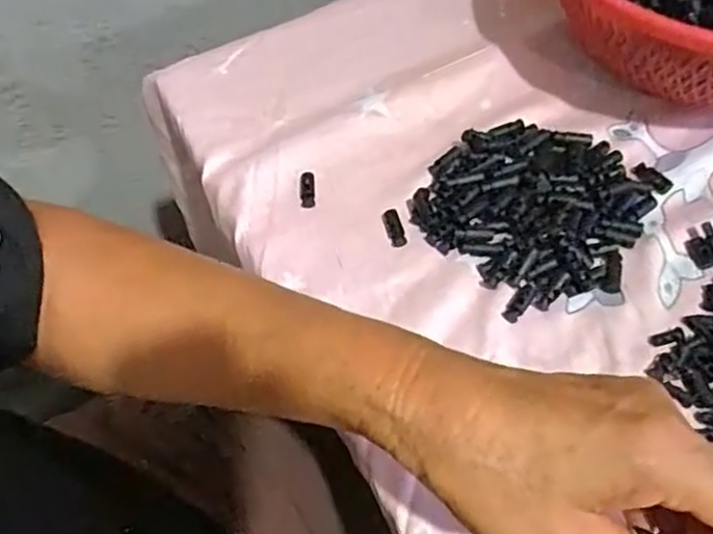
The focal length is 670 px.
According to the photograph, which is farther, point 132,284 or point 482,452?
point 132,284

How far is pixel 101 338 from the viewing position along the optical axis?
0.29 meters

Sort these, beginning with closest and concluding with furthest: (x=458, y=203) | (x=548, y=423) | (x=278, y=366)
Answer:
(x=548, y=423) < (x=278, y=366) < (x=458, y=203)

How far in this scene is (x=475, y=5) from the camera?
21.29 inches

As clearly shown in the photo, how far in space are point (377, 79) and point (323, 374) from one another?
0.31m

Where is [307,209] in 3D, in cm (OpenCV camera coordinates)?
(-3.2, -3.8, 43.6)

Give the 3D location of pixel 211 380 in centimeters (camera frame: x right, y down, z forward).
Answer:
(-6.3, 4.9, 28.9)

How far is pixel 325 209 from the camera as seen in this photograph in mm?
434

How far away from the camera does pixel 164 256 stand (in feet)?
0.99

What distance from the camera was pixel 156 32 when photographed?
79.1 cm

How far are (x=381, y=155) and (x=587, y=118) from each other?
143mm

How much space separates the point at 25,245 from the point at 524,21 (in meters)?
0.41

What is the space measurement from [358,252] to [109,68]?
53.6cm

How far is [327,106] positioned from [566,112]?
0.549 feet

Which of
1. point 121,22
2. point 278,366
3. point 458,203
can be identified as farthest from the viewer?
point 121,22

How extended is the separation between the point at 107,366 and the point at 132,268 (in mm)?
45

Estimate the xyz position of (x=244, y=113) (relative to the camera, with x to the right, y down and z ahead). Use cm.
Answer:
(-8.2, -11.2, 48.9)

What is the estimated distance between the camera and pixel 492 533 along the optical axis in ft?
0.73

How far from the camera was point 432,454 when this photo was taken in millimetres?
228

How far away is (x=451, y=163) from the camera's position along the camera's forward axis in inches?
17.05

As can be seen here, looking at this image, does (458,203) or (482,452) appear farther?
(458,203)

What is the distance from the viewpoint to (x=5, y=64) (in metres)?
0.74

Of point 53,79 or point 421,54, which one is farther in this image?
point 53,79
